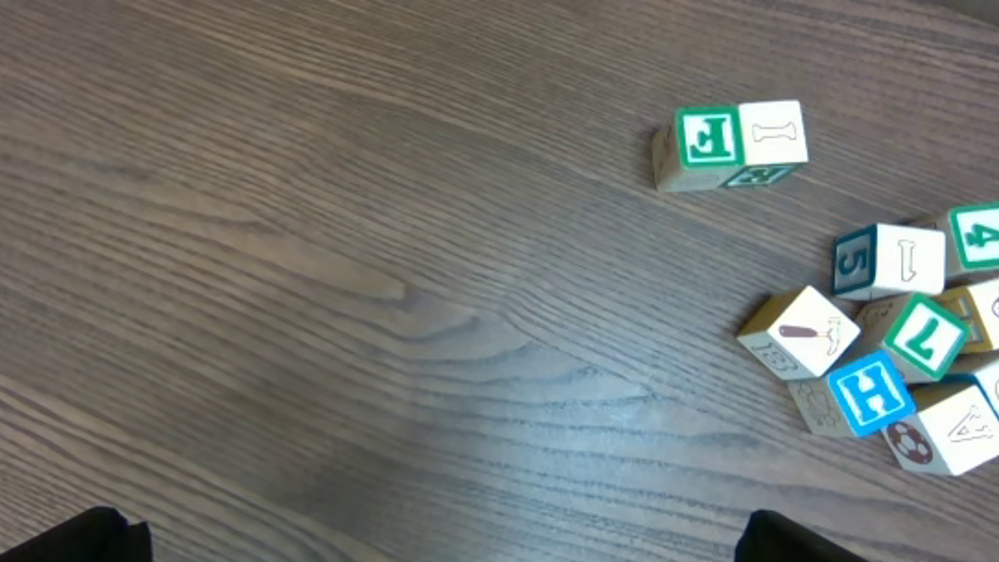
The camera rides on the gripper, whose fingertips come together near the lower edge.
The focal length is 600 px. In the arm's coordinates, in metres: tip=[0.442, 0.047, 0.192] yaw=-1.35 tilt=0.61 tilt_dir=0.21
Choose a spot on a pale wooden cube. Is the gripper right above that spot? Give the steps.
Pale wooden cube: at (799, 332)
Going straight down, the gripper lands at: (413, 467)
Gap right in the picture ~ 0.171 m
Gap up in the picture ~ 0.062 m
Picture right, in the arm's axes = (cos(yaw), sin(yaw)) = (cos(-1.35), sin(-1.35)) = (0.219, -0.976)
Picture up, in the arm's axes = (-sin(yaw), cos(yaw)) = (0.976, 0.219)
Move = gap right * picture right + gap up * picture up = 0.171 * (0.219, -0.976) + 0.062 * (0.976, 0.219) = (0.098, -0.153) m
New position = tip + move = (0.442, 0.047) + (0.098, -0.153) = (0.540, -0.106) m
Length of the move = sqrt(0.098**2 + (-0.153)**2) = 0.182 m
Lined up (within 0.02 m)? 0.182 >= 0.02, so no
